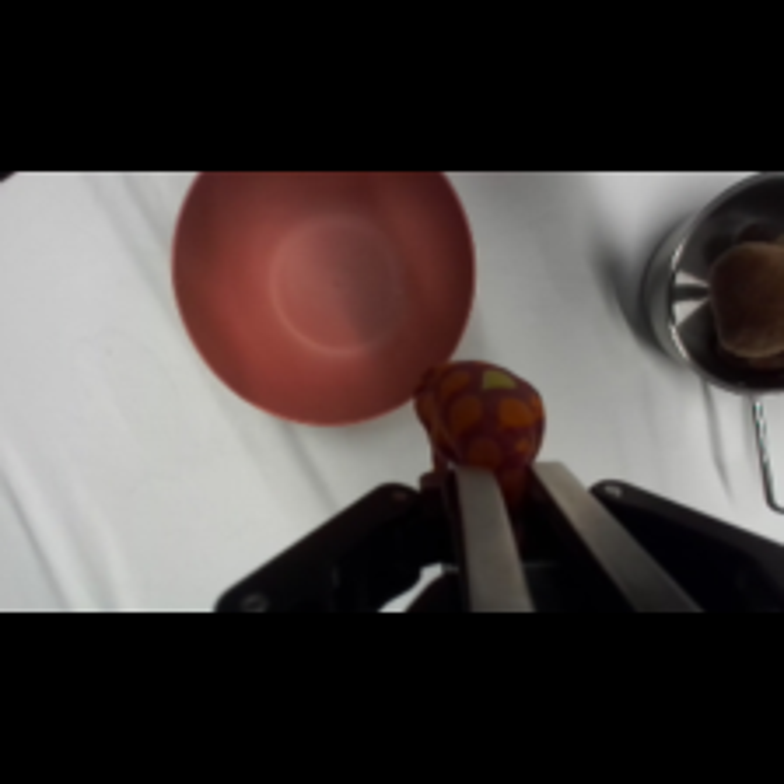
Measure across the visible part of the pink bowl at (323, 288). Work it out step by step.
Real size: about 17.1 cm
Opposite edges: (176, 299), (470, 299)
Size in the image = 470 - 176 = 294 px
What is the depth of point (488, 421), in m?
0.123
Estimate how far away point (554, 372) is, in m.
0.313
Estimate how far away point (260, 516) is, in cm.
33.8
